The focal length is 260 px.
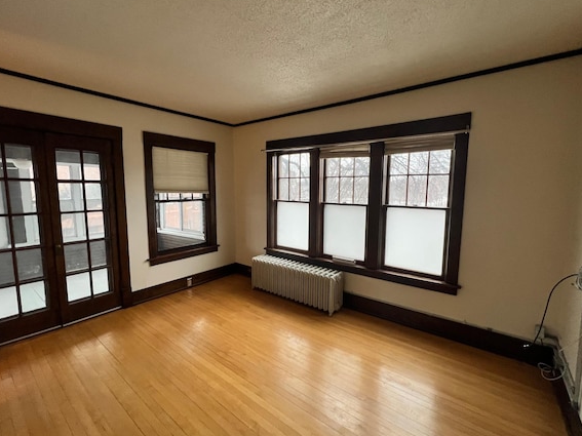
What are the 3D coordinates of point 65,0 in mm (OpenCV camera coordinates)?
(-1339, -1291, 1534)

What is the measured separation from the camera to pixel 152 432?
68.7 inches

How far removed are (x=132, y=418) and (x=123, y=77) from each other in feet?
9.87

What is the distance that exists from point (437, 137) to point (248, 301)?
3126 millimetres

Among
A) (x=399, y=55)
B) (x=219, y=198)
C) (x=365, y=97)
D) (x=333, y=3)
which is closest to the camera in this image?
(x=333, y=3)

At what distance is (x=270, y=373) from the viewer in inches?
91.4

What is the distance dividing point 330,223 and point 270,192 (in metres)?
1.14

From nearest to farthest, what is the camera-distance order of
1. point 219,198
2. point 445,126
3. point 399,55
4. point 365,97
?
point 399,55, point 445,126, point 365,97, point 219,198

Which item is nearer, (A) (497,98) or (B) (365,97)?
(A) (497,98)

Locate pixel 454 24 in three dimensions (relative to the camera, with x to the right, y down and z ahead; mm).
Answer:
(1098, -1307, 1771)

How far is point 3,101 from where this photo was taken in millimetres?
2493

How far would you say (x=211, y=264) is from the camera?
458 centimetres

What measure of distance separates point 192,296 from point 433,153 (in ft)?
12.1

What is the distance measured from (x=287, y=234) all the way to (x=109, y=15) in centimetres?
321

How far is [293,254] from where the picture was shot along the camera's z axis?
13.4ft

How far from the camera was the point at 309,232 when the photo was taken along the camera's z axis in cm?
387

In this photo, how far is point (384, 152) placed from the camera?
3.12 meters

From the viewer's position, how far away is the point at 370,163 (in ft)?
10.7

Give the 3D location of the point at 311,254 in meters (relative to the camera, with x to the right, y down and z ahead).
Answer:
(0.30, 0.54, 3.88)

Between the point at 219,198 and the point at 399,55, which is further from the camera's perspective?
the point at 219,198

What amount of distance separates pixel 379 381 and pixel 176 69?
10.9 ft

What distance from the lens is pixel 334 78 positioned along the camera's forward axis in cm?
269

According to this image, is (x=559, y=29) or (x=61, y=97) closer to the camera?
(x=559, y=29)
